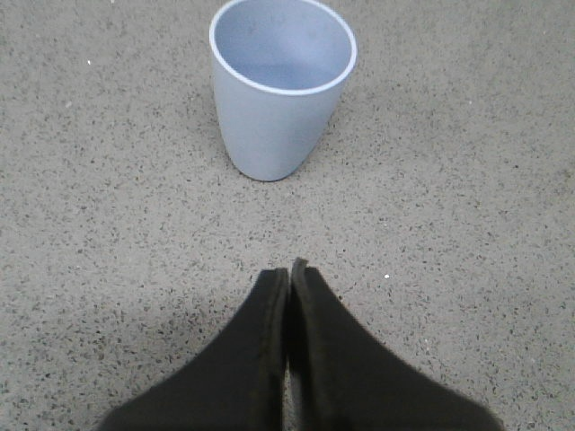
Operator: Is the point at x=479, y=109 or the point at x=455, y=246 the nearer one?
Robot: Pretty sure it's the point at x=455, y=246.
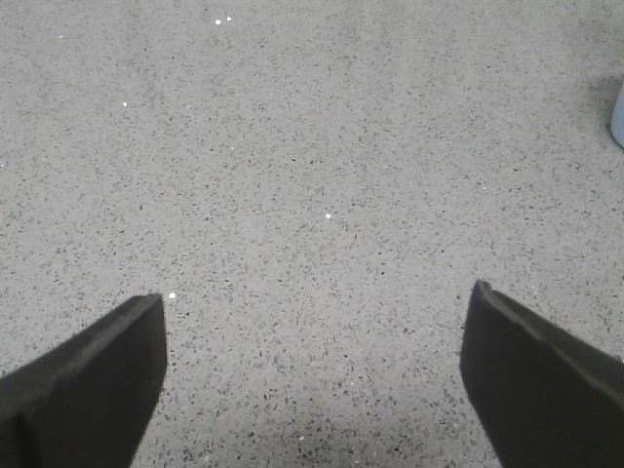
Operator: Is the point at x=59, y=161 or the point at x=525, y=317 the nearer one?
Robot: Pretty sure it's the point at x=525, y=317.
